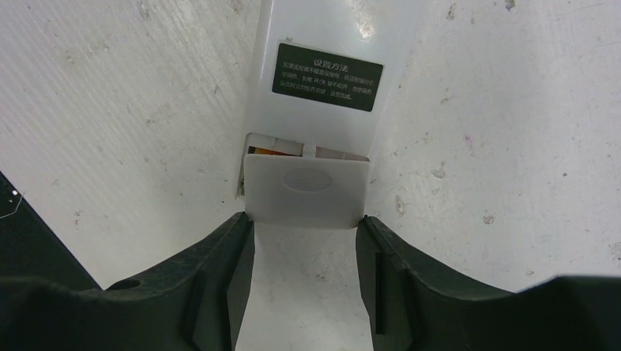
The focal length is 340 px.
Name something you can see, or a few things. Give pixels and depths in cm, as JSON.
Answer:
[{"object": "small white cover", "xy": [306, 187], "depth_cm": 13.6}, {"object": "dark label", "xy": [328, 86], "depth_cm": 12.2}]

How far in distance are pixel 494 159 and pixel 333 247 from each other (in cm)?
8.5

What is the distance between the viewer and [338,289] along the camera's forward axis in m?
0.179

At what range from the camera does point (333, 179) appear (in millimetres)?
135

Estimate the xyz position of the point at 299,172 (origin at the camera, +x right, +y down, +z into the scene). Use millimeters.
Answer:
(-4, -1, 133)

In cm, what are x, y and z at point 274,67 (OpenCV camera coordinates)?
(-1.3, -3.8, 12.0)

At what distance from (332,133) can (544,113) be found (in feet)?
0.310

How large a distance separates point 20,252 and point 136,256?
0.056 m

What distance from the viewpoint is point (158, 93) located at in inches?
5.51

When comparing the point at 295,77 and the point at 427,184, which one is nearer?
the point at 295,77

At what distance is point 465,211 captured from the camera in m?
0.163

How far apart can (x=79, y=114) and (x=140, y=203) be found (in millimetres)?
45

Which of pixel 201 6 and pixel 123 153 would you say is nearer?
pixel 201 6

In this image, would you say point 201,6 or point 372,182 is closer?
point 201,6

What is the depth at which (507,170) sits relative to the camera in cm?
15.5

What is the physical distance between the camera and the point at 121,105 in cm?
14.1

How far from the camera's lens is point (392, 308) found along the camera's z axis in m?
0.084

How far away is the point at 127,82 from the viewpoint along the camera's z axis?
0.138 meters
